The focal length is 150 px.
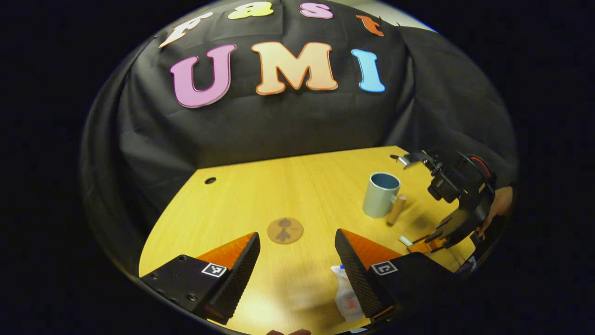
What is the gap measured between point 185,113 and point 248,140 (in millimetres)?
326

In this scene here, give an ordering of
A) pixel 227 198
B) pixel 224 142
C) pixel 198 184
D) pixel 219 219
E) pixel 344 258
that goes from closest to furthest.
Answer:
pixel 344 258, pixel 219 219, pixel 227 198, pixel 198 184, pixel 224 142

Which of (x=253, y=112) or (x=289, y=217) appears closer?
(x=289, y=217)

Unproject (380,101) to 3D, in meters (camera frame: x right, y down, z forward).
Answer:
(0.416, -0.389, 0.592)

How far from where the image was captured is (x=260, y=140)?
2.014 feet

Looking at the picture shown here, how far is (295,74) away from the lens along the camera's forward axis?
0.483m

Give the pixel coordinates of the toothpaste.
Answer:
(346, 293)

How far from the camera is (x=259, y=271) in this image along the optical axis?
210 millimetres

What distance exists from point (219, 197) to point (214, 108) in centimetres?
39.0

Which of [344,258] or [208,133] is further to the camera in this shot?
[208,133]

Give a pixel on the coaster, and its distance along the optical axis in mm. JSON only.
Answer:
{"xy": [285, 230], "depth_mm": 308}

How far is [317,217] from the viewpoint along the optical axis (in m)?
0.342

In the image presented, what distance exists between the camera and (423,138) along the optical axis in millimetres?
638

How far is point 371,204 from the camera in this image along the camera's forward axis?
0.309 metres

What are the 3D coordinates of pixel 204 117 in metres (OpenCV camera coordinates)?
(-0.381, -0.244, 0.484)

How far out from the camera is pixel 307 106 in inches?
22.64

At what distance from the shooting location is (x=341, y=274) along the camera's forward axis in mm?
191

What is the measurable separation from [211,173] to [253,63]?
1.810 feet

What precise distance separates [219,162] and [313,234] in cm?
54.9
